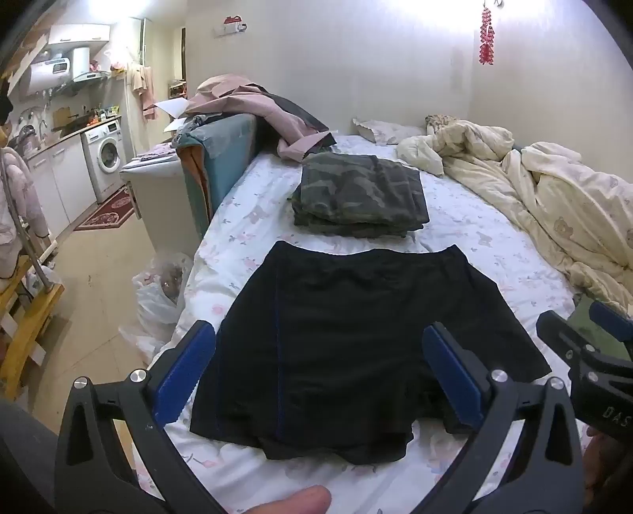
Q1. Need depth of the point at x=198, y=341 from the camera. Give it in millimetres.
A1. Roughly 93 millimetres.

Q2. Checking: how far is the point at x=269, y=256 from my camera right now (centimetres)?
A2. That's 43.6 centimetres.

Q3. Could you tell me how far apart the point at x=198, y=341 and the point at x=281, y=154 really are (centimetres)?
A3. I'd say 87.7 centimetres.

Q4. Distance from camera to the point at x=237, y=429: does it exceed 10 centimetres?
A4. Yep.

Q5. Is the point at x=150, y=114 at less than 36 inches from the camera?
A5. Nope.

